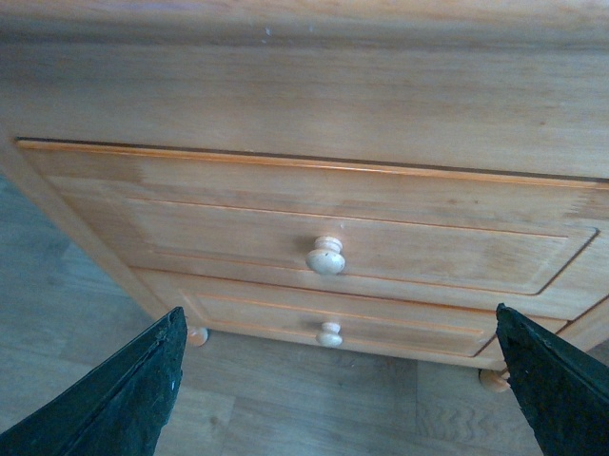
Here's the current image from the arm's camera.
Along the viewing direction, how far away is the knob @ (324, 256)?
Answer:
23.1cm
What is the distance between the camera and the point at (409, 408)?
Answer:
49.7cm
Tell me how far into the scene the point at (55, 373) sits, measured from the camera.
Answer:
56.6cm
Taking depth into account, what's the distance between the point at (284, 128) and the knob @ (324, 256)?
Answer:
8.6cm
